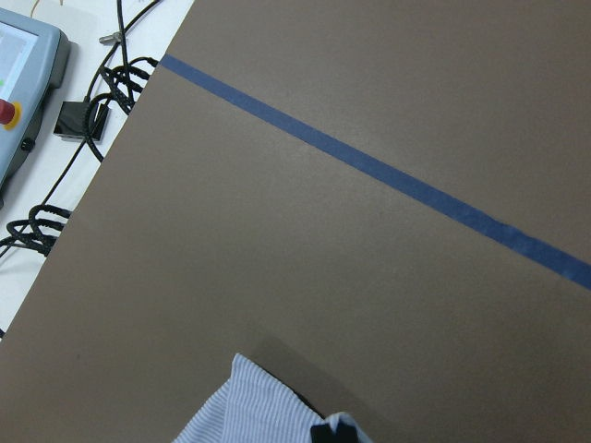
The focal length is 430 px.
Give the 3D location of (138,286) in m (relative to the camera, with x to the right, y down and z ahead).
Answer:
(-0.108, 0.046, 0.294)

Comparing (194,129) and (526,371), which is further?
(194,129)

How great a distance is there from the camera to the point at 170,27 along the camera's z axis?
495mm

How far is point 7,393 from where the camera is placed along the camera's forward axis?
1.060 feet

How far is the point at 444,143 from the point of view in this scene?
228 millimetres

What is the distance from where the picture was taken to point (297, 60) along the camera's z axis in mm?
280

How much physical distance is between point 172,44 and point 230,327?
223 mm

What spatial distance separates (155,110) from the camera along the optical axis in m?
0.324

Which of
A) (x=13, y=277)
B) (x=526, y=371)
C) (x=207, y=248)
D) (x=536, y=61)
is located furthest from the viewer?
(x=13, y=277)

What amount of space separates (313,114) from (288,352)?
0.143 meters

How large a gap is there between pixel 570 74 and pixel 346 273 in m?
0.150

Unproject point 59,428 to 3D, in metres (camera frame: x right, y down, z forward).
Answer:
(-0.164, 0.144, 0.294)

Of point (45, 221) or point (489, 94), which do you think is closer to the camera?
point (489, 94)

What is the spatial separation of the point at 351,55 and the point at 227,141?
97 mm

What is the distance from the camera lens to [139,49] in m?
0.507

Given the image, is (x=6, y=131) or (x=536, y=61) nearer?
(x=536, y=61)

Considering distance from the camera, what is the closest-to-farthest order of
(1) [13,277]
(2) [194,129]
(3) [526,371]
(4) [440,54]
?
(3) [526,371], (4) [440,54], (2) [194,129], (1) [13,277]

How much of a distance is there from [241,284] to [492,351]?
141 millimetres

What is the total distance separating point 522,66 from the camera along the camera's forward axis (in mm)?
220

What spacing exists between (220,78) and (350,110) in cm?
10.5

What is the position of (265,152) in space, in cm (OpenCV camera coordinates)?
(-2.0, -4.3, 27.5)

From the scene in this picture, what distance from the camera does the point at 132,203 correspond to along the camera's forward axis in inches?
12.33

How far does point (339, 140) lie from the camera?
25.4 centimetres
